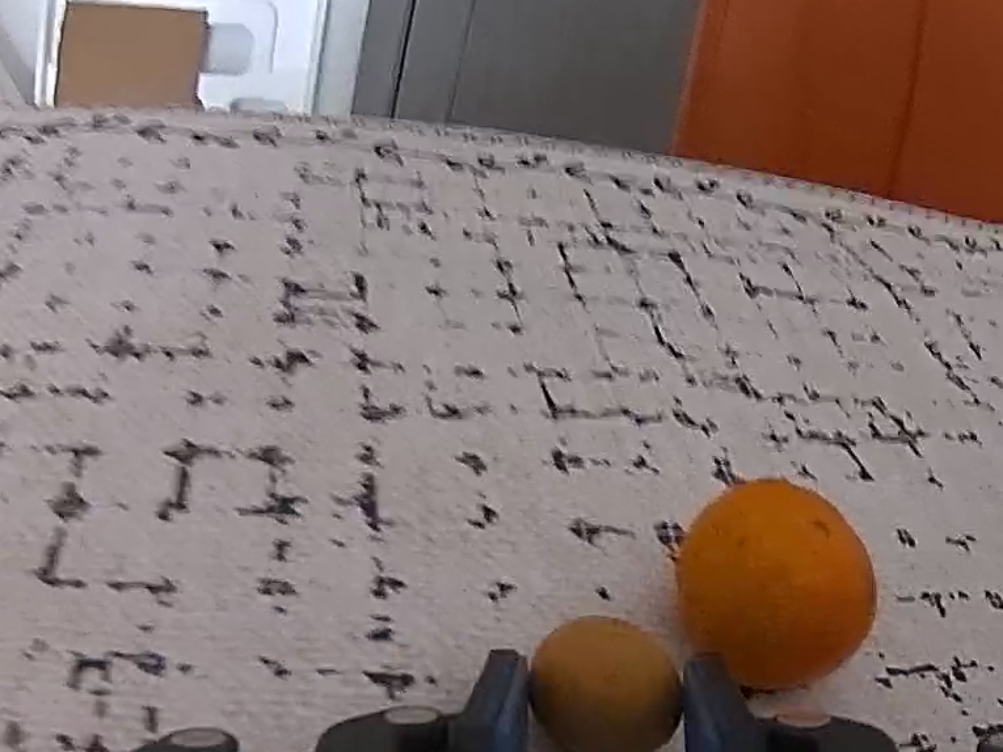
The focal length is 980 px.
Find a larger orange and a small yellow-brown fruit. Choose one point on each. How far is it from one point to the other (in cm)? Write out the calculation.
Larger orange: pixel (776, 578), depth ~ 17.9 cm
Small yellow-brown fruit: pixel (602, 672), depth ~ 14.8 cm
Offset across the image ~ 3.4 cm
Depth offset = 17.9 - 14.8 = 3.1 cm
Straight-line distance = sqrt(offset across the image**2 + depth offset**2) = sqrt(3.4**2 + 3.1**2) = 4.6 cm
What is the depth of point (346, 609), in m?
0.178
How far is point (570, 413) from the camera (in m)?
0.248
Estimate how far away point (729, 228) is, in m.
0.384
